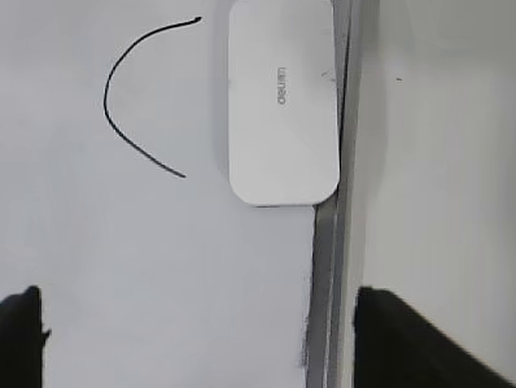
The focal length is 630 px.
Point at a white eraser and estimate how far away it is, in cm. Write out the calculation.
Location: (281, 38)
Endpoints: (229, 100), (336, 97)
Size in the image = √((336 − 229)² + (100 − 97)²) = 107 px
Physical size ≈ 6.1 cm
Depth = focal length × physical size / size in the image = 630 × 6.1 / 107 = 35.9 cm
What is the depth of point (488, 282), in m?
0.357
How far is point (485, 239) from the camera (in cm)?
36.2
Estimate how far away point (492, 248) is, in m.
0.361
